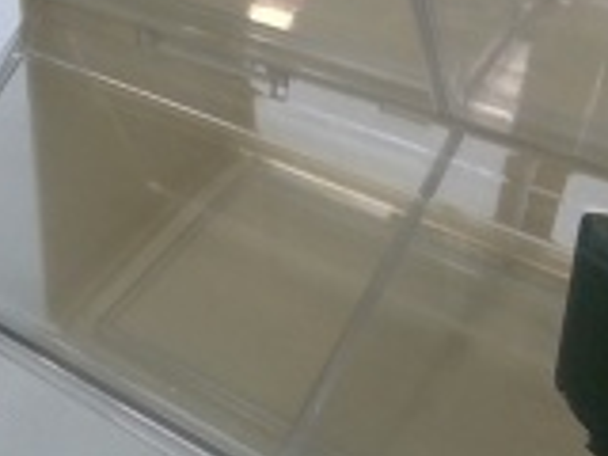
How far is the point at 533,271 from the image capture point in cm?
32.5

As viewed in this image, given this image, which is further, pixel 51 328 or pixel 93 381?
pixel 51 328

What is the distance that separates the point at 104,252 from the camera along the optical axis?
1.018 feet

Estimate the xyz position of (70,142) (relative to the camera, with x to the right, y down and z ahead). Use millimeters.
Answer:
(-78, -28, 270)

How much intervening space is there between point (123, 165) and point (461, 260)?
5.32 inches

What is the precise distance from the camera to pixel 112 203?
0.30 metres

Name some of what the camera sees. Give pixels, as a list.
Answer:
- clear cabinet (473, 199)

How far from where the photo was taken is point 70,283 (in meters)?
0.30

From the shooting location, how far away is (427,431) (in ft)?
0.91

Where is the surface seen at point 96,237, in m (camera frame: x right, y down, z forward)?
(-0.078, 0.004, 0.304)

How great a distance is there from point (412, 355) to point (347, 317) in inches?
1.09

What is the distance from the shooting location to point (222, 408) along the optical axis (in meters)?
0.28

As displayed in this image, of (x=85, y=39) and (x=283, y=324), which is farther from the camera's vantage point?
(x=283, y=324)

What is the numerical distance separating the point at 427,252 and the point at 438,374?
5.7cm

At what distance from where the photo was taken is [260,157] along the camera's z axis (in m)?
0.36

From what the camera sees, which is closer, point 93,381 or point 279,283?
point 93,381

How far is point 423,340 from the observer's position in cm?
30.3

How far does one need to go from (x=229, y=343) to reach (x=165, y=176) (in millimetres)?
73
